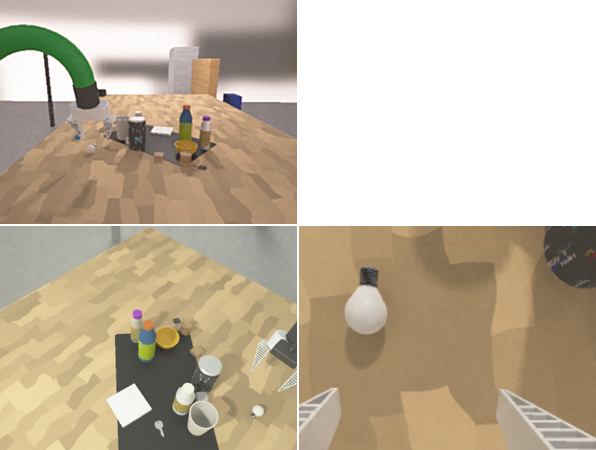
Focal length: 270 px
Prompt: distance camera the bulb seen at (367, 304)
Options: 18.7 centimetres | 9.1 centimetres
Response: 18.7 centimetres

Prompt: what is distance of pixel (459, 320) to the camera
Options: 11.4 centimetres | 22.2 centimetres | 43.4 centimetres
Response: 22.2 centimetres

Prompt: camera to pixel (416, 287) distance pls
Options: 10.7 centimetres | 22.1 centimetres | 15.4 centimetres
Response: 22.1 centimetres

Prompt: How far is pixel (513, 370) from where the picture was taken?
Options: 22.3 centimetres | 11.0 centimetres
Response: 22.3 centimetres

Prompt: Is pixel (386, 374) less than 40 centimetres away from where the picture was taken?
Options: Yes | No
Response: Yes

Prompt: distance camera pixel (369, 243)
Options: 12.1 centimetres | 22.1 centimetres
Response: 22.1 centimetres

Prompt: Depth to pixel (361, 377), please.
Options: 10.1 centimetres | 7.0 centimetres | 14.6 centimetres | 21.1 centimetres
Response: 21.1 centimetres

